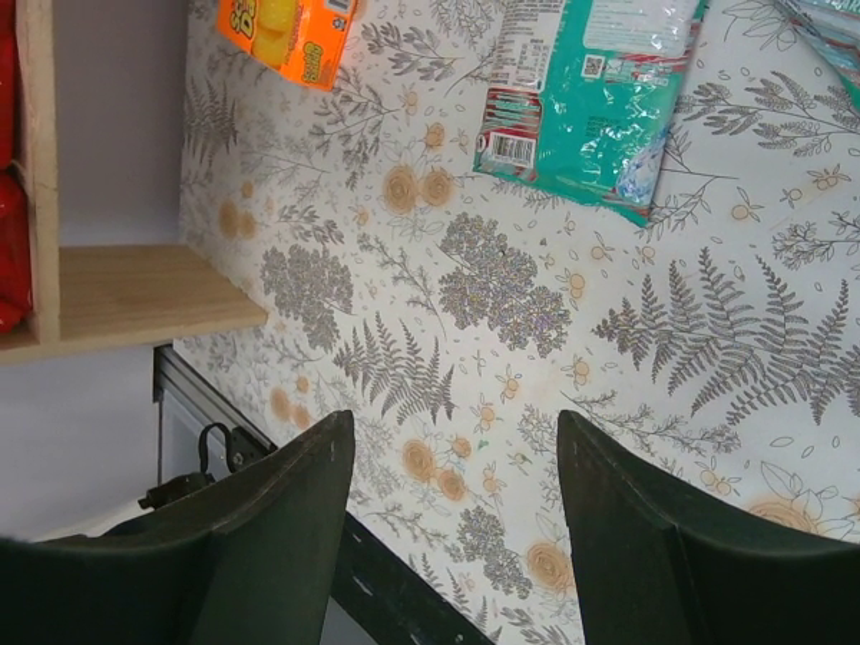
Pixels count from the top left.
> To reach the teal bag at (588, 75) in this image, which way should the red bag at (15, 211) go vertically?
up
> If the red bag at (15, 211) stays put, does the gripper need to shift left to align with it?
yes
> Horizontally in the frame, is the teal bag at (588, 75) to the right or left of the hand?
right
